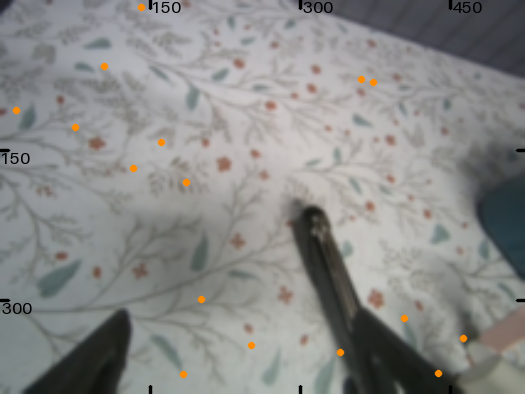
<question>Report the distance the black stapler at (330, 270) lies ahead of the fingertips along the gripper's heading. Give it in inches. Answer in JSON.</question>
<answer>{"estimate_in": 3.3}</answer>
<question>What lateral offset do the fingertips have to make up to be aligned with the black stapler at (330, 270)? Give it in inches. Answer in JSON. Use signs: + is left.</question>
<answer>{"left_in": -3.1}</answer>
